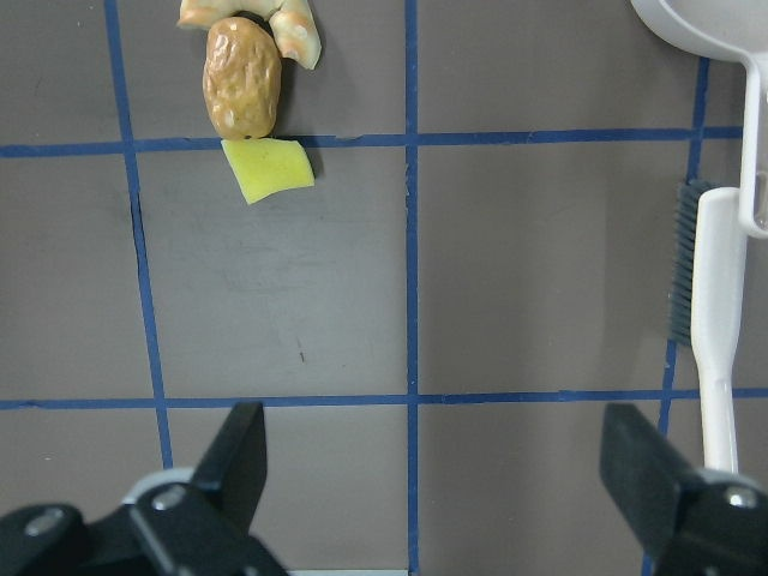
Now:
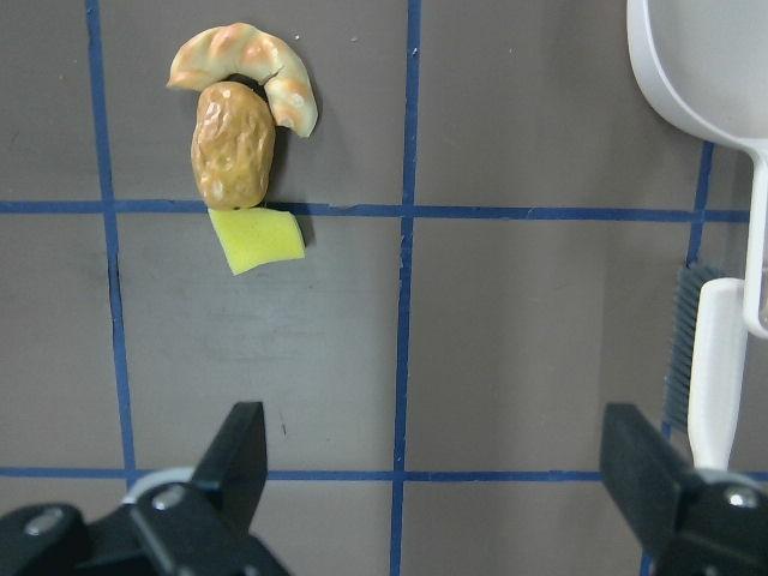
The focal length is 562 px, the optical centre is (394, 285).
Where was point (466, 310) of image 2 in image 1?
[471, 235]
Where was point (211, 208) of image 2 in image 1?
[224, 138]
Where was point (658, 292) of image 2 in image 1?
[659, 210]
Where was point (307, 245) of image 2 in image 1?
[317, 176]
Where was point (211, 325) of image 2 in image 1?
[230, 258]
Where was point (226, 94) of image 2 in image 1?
[233, 27]
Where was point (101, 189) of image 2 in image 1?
[121, 130]
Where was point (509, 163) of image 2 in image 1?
[508, 88]
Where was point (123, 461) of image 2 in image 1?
[152, 391]
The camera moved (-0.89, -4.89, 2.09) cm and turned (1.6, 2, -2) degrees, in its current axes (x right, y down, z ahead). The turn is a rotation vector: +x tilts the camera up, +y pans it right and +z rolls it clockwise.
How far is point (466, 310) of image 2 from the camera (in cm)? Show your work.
Same point in image 1: (471, 235)
Lens distortion: small
With the camera's turn undone = (471, 235) rotated by (-1.6, -2, 2) degrees = (452, 253)
Shift in y = 253 - 310 = -57 px
Pixels from centre = 253 - 285 = -32 px
Depth = (focal length * move down - pixels from centre * move ahead) / shift = (562 * (-4.89) - (-32) * 2.09) / (-57) = (-2748.18 - (-66.88)) / (-57) = -2681.3 / (-57) = 47.0 cm
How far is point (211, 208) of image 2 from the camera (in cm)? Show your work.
Same point in image 1: (224, 138)
Lens distortion: small
With the camera's turn undone = (224, 138) rotated by (-1.6, -2, 2) degrees = (209, 147)
Shift in y = 147 - 208 = -61 px
Pixels from centre = 147 - 285 = -138 px
Depth = (focal length * move down - pixels from centre * move ahead) / shift = (562 * (-4.89) - (-138) * 2.09) / (-61) = (-2748.18 - (-288.42)) / (-61) = -2459.76 / (-61) = 40.3 cm
